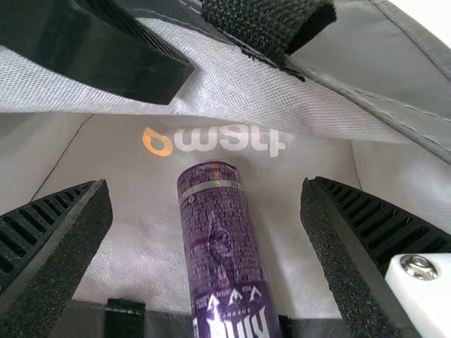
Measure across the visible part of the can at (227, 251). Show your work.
True size ~ 5.3 cm
Edges: (185, 256), (258, 248)
Apparent size = sqrt((258 - 185)**2 + (256 - 248)**2) = 73 px
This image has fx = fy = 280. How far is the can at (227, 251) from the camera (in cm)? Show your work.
Depth = focal length * true size / apparent size = 280 * 5.3 / 73 = 20.3 cm
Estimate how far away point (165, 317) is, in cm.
19.2
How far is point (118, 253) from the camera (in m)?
0.21
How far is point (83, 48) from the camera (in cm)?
8.8
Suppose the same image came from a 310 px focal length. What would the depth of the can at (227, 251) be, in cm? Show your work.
Depth = focal length * true size / apparent size = 310 * 5.3 / 73 = 22.5 cm
